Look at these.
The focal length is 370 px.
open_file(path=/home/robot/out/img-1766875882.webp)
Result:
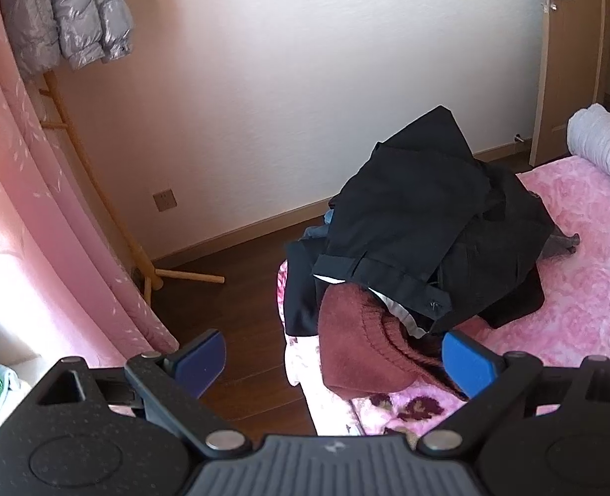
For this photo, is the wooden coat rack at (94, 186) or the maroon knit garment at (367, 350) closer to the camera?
The maroon knit garment
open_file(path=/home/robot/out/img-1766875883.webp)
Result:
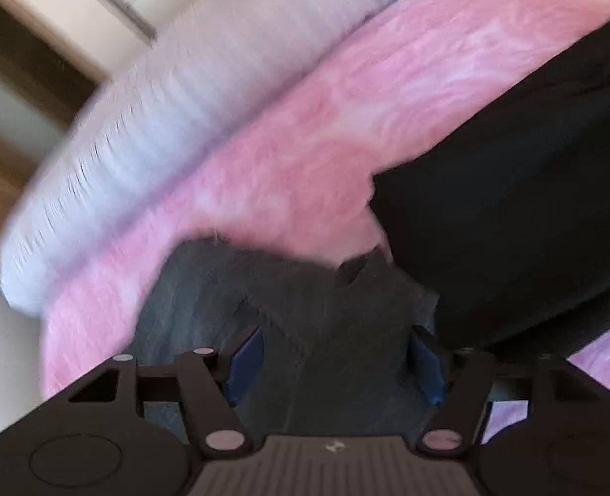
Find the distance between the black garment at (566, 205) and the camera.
16.8cm
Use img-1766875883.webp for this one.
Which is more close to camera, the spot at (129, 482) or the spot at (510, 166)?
The spot at (129, 482)
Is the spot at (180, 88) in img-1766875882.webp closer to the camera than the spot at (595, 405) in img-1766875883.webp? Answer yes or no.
No
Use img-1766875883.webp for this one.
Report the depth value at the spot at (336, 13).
38.1cm
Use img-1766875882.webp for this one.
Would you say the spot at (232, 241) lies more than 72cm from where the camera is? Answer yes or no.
Yes
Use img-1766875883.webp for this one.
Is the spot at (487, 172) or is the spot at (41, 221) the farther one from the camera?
The spot at (41, 221)
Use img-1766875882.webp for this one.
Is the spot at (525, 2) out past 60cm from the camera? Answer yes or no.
Yes
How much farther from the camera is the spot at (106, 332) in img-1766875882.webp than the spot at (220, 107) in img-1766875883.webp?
30.5cm
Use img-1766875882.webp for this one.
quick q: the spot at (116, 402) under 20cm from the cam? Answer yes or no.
Yes
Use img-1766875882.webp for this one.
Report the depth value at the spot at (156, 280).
121.6cm
